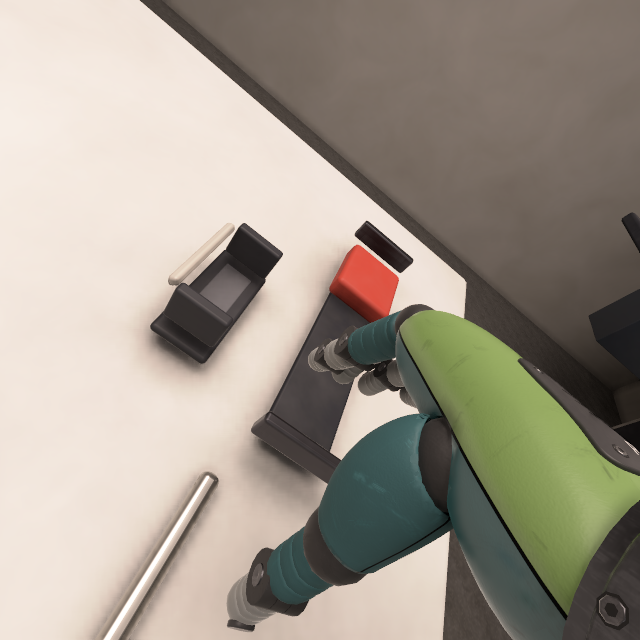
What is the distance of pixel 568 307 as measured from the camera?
2536 mm

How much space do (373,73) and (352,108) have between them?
0.201 metres

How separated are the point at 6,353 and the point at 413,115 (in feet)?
7.553

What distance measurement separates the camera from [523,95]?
1929 mm

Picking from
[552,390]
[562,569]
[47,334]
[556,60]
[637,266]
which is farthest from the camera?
[637,266]

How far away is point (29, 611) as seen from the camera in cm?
19.7

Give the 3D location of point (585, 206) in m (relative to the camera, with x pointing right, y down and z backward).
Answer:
(1.445, -0.618, -2.146)

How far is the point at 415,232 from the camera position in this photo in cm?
239.8

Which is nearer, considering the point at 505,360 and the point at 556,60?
the point at 505,360

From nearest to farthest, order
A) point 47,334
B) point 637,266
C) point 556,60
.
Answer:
1. point 47,334
2. point 556,60
3. point 637,266

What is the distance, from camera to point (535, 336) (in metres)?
2.580

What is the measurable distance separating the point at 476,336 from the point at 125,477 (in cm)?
23.7

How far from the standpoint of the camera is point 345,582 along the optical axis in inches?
4.34

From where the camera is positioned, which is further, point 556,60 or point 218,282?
point 556,60

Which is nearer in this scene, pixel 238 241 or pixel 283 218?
pixel 238 241

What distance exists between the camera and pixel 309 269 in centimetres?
46.4

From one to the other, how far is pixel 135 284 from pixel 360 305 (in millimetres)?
226

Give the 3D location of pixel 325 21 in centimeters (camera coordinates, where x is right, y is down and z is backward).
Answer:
(2.8, -150.7, -199.1)

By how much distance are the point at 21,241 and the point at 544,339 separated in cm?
291.6

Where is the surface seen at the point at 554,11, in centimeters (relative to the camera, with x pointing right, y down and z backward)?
(101.9, -134.1, -171.4)

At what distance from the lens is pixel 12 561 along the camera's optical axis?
7.98 inches

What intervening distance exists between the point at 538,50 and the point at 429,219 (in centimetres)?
94.7

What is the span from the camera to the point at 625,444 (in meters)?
0.082
